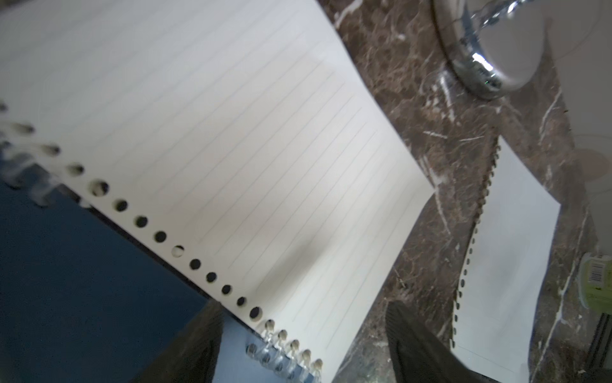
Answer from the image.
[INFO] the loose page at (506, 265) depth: 218mm
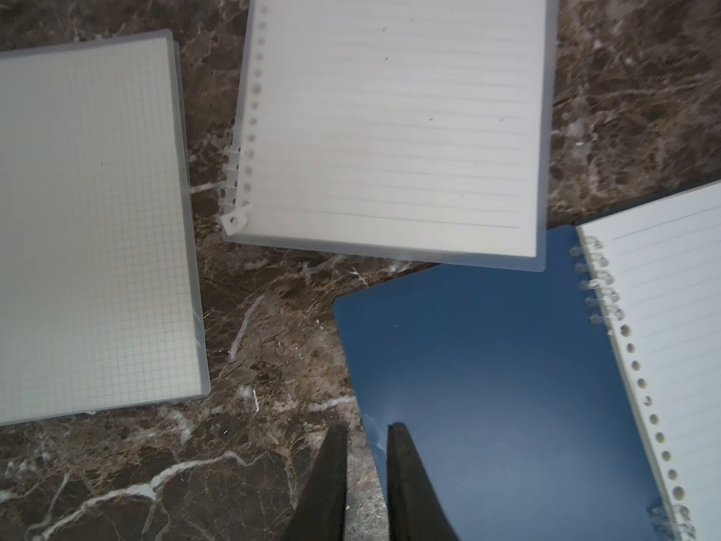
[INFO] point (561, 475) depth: 173mm
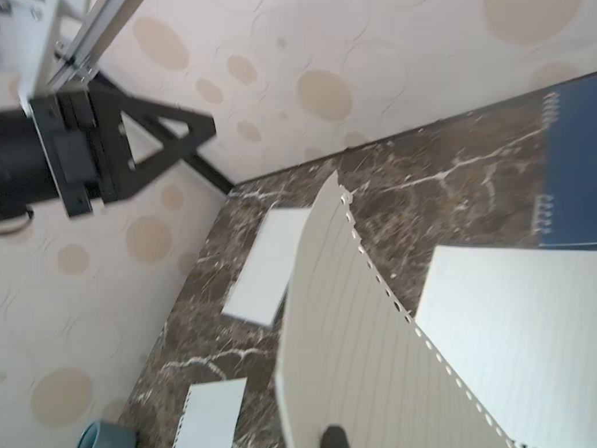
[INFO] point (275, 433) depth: 488mm
